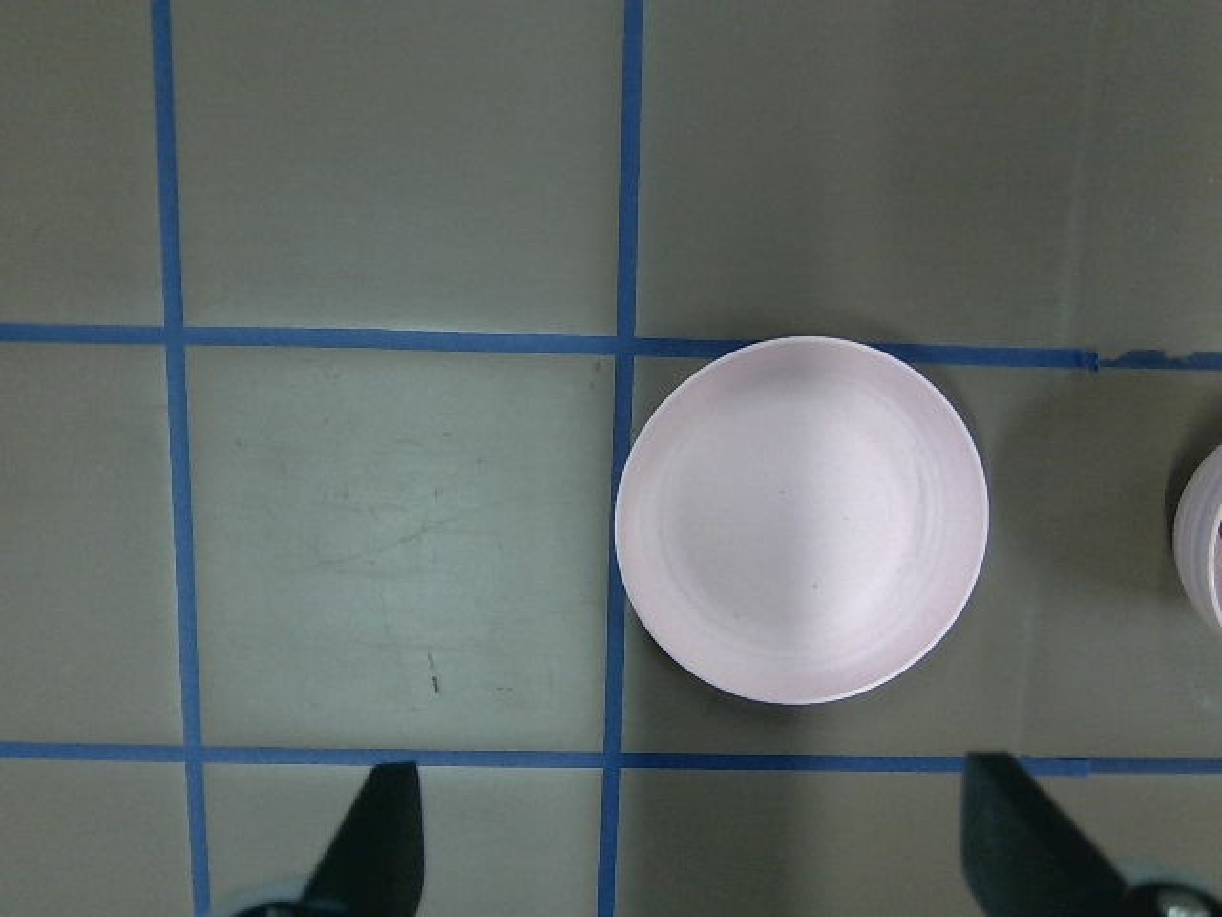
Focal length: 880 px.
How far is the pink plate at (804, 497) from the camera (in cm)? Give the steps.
Real size ≈ 20.0 cm
Opposite edges: (615, 521), (986, 521)
Size in the image = 986 - 615 = 371 px
Depth = focal length · real size / size in the image = 880 · 20.0 / 371 = 47.4 cm
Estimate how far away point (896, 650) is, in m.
0.49
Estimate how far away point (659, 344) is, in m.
0.48
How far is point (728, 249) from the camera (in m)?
0.47
